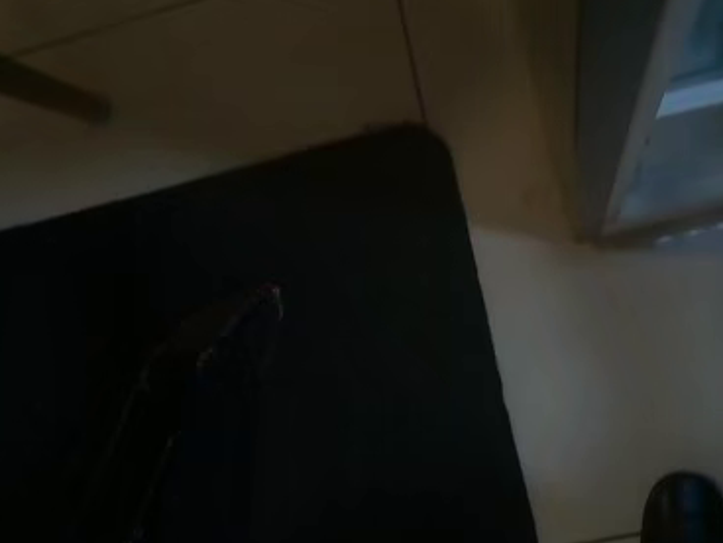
[INFO] point column 189, row 0 camera distance: 84 cm.
[INFO] depth to point column 490, row 394: 67 cm.
[INFO] viewer distance to point column 665, row 294: 64 cm.
[INFO] distance from camera to point column 116, row 63: 85 cm.
